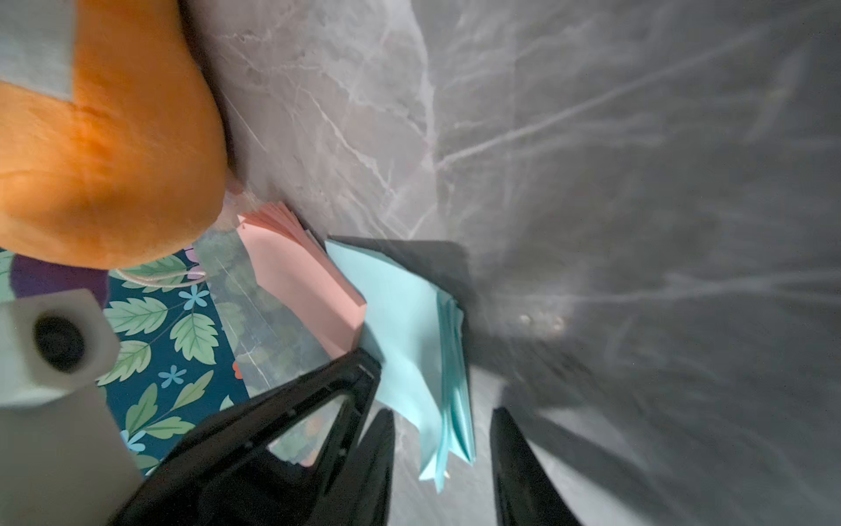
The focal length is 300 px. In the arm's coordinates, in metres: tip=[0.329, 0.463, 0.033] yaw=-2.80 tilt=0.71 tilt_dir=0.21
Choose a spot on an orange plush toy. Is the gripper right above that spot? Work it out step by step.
Orange plush toy: pixel (112, 139)
Going straight down, the gripper lands at: (451, 407)
Error right in the image ~ -0.135 m
Error up in the image ~ 0.078 m
Image right, in the arm's axes = (cos(yaw), sin(yaw)) = (cos(-2.80), sin(-2.80)) = (-0.942, -0.335)
Image up, in the arm's axes = (-sin(yaw), cos(yaw)) = (0.335, -0.942)
Move = error right * image right + error up * image up = -0.135 * (-0.942, -0.335) + 0.078 * (0.335, -0.942) = (0.153, -0.028) m
Target = tip + move = (0.329, 0.463) + (0.153, -0.028) = (0.482, 0.435) m
Distance to move = sqrt(0.153**2 + (-0.028)**2) = 0.156 m
Lined up (within 0.02 m)? 0.156 >= 0.02, so no
